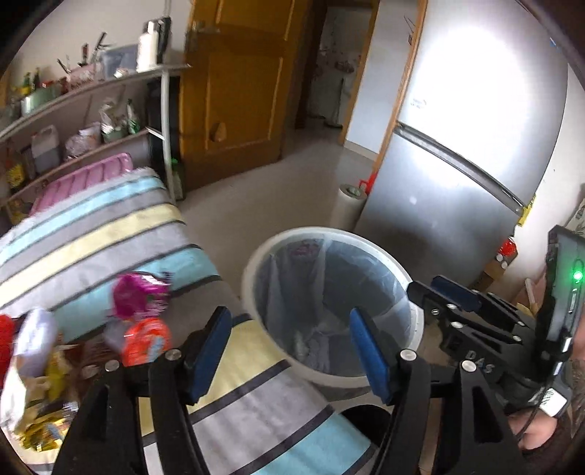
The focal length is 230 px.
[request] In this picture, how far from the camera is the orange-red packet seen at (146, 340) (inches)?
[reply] About 4.6 in
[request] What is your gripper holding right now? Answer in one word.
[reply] Nothing
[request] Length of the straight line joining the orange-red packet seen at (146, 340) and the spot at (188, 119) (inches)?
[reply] About 45.0 in
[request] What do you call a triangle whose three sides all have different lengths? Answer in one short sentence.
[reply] It is called a scalene triangle.
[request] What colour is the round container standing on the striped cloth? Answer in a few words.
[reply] White with a grey inside
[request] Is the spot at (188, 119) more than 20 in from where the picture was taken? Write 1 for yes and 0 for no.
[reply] 1
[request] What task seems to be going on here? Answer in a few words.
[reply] Putting wrapped items into a container
